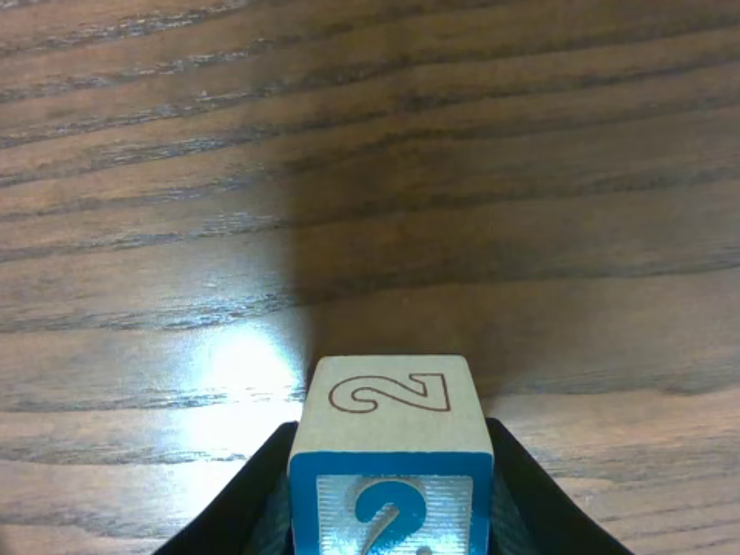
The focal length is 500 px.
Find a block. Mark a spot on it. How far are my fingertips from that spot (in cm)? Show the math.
Where the fingertips would meet: at (381, 459), depth ≈ 9.5 cm
Block: at (392, 452), depth ≈ 6.9 cm
Ahead = object depth − fingertip depth = 6.9 − 9.5 = -2.6 cm
Right of the fingertips ≈ 0.2 cm
Down from the fingertips ≈ -1.0 cm
Total distance = √(ahead² + right² + down²) = √((-2.6)² + 0.2² + (-1.0)²) = 2.8 cm
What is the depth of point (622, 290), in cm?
9.5
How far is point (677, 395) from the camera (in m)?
0.102
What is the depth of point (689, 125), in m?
0.086
